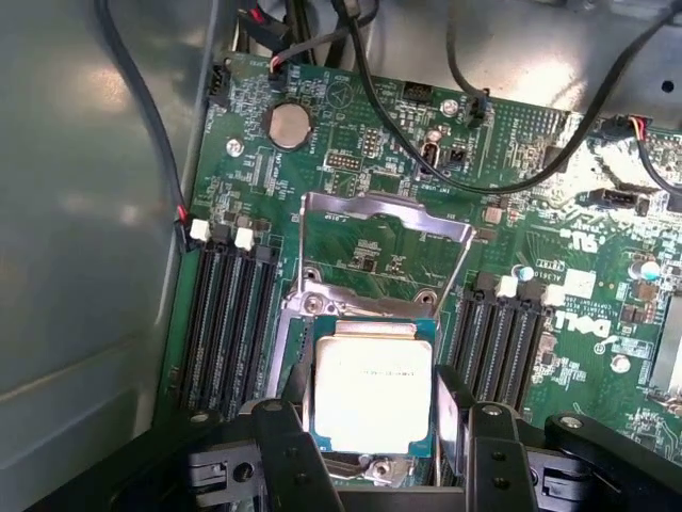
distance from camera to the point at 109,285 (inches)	6.0
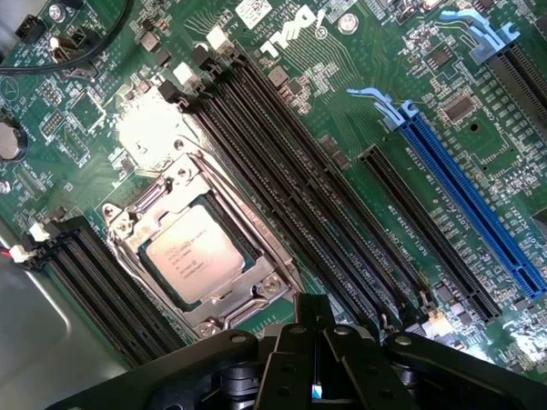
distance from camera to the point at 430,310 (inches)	5.8
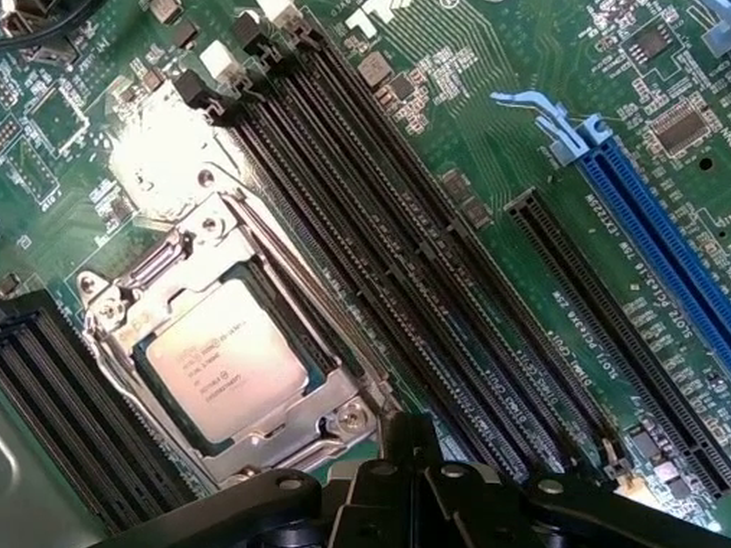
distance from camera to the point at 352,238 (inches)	6.1
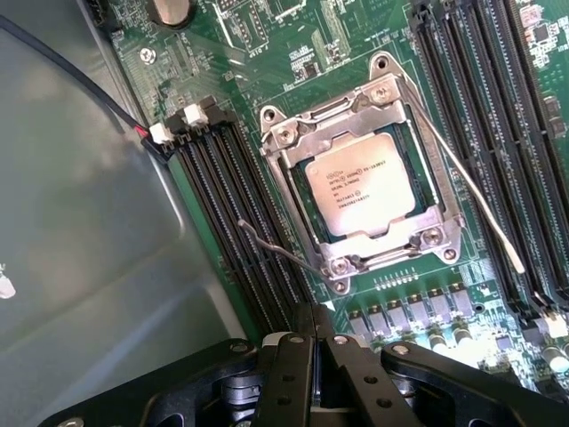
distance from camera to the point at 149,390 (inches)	3.1
